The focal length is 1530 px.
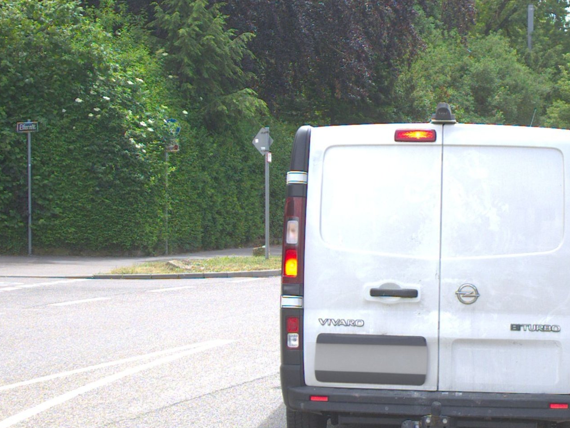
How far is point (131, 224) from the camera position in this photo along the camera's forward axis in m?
33.1

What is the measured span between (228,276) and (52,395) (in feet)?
56.4

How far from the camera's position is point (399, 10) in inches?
1716

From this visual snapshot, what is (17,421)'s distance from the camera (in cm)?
1007

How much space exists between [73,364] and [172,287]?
11990mm

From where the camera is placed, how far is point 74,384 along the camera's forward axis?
1189 centimetres

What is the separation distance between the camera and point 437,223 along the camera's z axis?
27.2ft

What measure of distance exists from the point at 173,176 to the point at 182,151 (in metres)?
0.74

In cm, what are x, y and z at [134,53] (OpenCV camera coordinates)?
(-344, -365, 3513)

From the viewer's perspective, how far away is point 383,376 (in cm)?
832

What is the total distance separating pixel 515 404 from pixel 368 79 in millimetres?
41139

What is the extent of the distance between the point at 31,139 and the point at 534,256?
25.0 metres

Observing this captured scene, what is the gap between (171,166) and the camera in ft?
111

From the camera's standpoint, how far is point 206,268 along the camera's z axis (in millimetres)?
28839

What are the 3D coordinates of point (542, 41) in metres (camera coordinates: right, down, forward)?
(10.54, -7.02, 63.00)

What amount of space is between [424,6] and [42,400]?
37.2 meters

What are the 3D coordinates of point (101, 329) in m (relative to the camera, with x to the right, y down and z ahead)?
(-2.05, 1.28, 17.15)

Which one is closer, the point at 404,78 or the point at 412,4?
the point at 412,4

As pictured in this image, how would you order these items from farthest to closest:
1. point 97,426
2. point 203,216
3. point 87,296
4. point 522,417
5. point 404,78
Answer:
1. point 404,78
2. point 203,216
3. point 87,296
4. point 97,426
5. point 522,417

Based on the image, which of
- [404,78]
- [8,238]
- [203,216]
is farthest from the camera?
[404,78]

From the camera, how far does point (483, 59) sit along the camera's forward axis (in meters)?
54.2

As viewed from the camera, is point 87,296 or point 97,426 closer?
point 97,426
